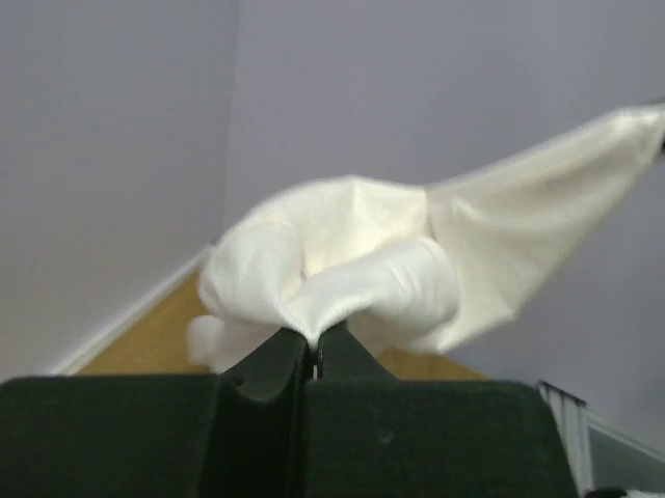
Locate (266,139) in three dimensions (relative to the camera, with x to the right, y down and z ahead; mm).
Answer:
(-129, -215, 761)

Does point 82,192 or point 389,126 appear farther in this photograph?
point 389,126

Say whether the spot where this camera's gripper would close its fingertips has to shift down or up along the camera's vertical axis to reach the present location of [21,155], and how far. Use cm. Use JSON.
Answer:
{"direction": "up", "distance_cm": 12.4}

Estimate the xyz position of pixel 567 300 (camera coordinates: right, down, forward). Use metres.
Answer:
(0.402, 0.080, 0.697)

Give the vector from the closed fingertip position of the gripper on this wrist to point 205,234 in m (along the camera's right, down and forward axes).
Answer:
(-0.270, -0.059, 0.713)

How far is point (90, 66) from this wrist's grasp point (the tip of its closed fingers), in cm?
47.1

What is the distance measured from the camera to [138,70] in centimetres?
51.8

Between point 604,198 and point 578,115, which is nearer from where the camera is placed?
point 604,198

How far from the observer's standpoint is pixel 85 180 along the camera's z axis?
0.518 m

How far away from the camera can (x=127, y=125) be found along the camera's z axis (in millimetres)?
540

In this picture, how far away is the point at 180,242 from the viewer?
0.785m

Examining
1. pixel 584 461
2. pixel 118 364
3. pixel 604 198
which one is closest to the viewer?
pixel 604 198

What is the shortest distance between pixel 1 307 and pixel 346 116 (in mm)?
551

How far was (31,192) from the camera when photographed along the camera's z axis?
0.459 meters

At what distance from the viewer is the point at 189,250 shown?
0.831 metres

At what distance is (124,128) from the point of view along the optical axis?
1.761 feet

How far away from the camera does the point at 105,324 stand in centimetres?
67.7

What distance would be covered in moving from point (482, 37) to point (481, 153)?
161 millimetres

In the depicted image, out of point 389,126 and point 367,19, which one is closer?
point 367,19

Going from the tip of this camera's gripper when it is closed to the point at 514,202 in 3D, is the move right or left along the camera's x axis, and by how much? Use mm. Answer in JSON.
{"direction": "right", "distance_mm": 83}

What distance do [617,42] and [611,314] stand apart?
425 mm

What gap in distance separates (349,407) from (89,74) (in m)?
0.556

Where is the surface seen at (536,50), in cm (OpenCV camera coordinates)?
(26.7, -27.0, 53.3)

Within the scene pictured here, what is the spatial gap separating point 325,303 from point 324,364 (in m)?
0.037

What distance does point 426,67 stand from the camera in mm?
596

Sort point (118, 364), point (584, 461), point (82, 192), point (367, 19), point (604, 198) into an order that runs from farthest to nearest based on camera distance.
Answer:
point (584, 461) → point (118, 364) → point (367, 19) → point (82, 192) → point (604, 198)

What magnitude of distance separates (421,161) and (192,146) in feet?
1.266
